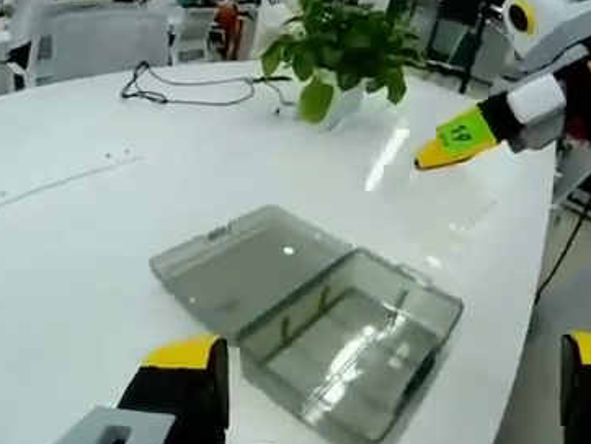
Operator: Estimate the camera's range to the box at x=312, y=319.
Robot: 30.1 centimetres
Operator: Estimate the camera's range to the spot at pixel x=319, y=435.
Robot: 21.2 centimetres
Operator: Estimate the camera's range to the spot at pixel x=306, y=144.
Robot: 64.0 centimetres
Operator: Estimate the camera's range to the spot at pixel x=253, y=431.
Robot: 21.0 centimetres
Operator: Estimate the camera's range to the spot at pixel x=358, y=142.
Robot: 69.3 centimetres
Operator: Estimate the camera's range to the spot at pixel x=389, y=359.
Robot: 27.1 centimetres
